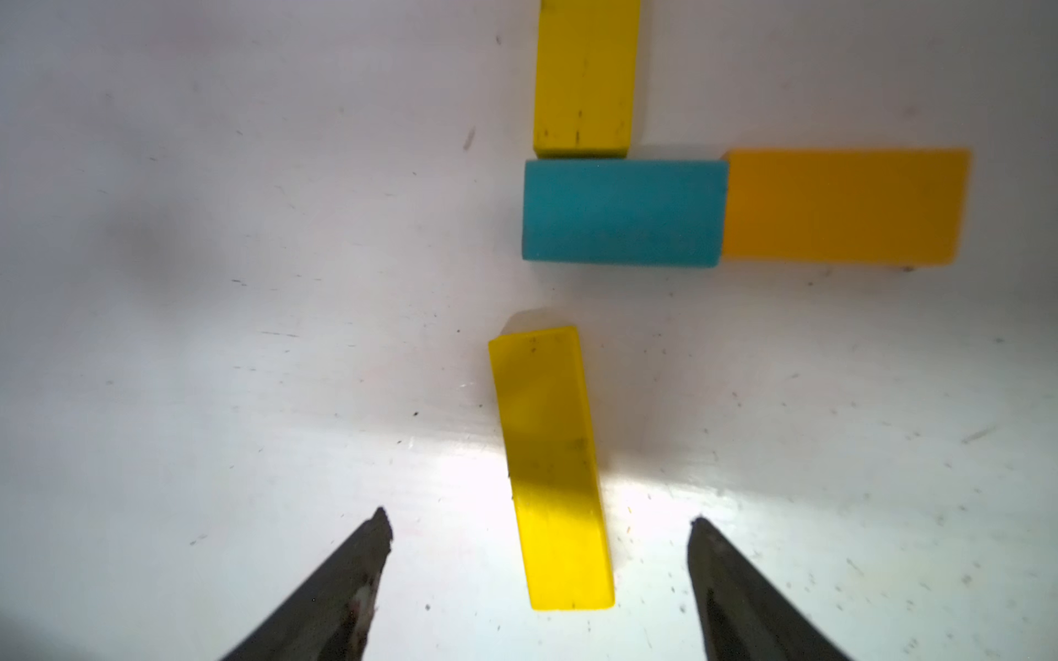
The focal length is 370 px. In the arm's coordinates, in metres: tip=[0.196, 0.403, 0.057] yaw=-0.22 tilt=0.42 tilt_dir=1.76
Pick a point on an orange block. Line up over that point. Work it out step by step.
Orange block: pixel (840, 206)
Spot straight below the gripper: (544, 481)
Offset right in the image ≈ 0.083 m
Offset up in the image ≈ 0.082 m
Image right, in the arm's axes = (cos(yaw), sin(yaw)) = (cos(-0.22), sin(-0.22)) = (0.976, -0.218)
Image up, in the arm's axes = (-sin(yaw), cos(yaw)) = (0.218, 0.976)
Move = offset right * image right + offset up * image up = 0.083 * (0.976, -0.218) + 0.082 * (0.218, 0.976) = (0.099, 0.062) m
New position = tip + move = (0.196, 0.403) + (0.099, 0.062) = (0.295, 0.465) m
Length of the move = sqrt(0.099^2 + 0.062^2) = 0.117 m
Lined up before moving (within 0.02 m)? 0.117 >= 0.02, so no
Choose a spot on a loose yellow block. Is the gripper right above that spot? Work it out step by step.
Loose yellow block: pixel (548, 470)
Spot straight below the gripper: (544, 481)
Offset right in the image ≈ 0.002 m
Offset up in the image ≈ 0.005 m
Image right, in the arm's axes = (cos(yaw), sin(yaw)) = (cos(-0.22), sin(-0.22)) = (0.976, -0.218)
Image up, in the arm's axes = (-sin(yaw), cos(yaw)) = (0.218, 0.976)
Move = offset right * image right + offset up * image up = 0.002 * (0.976, -0.218) + 0.005 * (0.218, 0.976) = (0.003, 0.004) m
New position = tip + move = (0.196, 0.403) + (0.003, 0.004) = (0.199, 0.407) m
Length of the move = sqrt(0.003^2 + 0.004^2) = 0.005 m
Lined up (within 0.02 m)? 0.005 < 0.02, so yes
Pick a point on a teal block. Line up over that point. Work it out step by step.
Teal block: pixel (622, 211)
Spot straight below the gripper: (544, 481)
Offset right in the image ≈ 0.024 m
Offset up in the image ≈ 0.082 m
Image right, in the arm's axes = (cos(yaw), sin(yaw)) = (cos(-0.22), sin(-0.22)) = (0.976, -0.218)
Image up, in the arm's axes = (-sin(yaw), cos(yaw)) = (0.218, 0.976)
Move = offset right * image right + offset up * image up = 0.024 * (0.976, -0.218) + 0.082 * (0.218, 0.976) = (0.041, 0.075) m
New position = tip + move = (0.196, 0.403) + (0.041, 0.075) = (0.237, 0.478) m
Length of the move = sqrt(0.041^2 + 0.075^2) = 0.085 m
Lined up before moving (within 0.02 m)? 0.085 >= 0.02, so no
